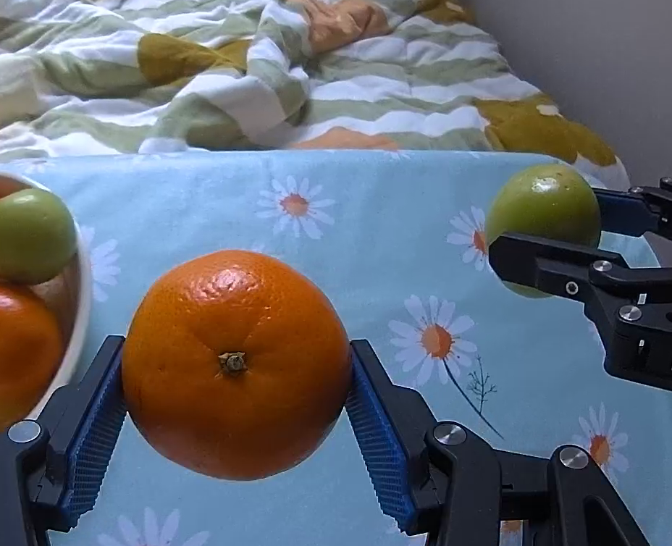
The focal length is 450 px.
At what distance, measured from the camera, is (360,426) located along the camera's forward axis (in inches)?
4.07

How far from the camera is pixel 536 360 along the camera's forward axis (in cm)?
28.7

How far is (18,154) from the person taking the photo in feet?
1.413

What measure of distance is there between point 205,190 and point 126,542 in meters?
0.228

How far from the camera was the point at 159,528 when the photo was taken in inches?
7.18

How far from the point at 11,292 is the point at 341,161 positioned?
25.0 cm

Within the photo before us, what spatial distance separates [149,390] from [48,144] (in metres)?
0.533

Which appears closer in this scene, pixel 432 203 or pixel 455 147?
pixel 432 203

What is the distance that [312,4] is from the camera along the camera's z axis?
0.754 meters

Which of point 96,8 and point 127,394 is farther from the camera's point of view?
point 96,8

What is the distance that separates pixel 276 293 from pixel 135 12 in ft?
2.982

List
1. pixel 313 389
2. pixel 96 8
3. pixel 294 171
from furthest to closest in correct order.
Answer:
pixel 96 8 > pixel 294 171 > pixel 313 389

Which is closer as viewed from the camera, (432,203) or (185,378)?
(185,378)

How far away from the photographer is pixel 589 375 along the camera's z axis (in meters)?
0.291

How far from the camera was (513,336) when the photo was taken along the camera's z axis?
292 mm

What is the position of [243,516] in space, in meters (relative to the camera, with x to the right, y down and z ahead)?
(-0.040, 0.123, 0.197)

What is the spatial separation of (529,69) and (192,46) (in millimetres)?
845

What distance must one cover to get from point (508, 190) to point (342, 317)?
131mm

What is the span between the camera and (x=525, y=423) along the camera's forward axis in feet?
0.854

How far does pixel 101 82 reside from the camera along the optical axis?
563 mm

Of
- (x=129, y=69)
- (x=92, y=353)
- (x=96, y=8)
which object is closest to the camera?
(x=92, y=353)

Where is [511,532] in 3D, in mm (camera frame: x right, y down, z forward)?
(113, 154, 221)

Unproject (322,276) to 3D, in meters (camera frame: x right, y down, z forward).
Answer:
(-0.008, 0.002, 0.281)
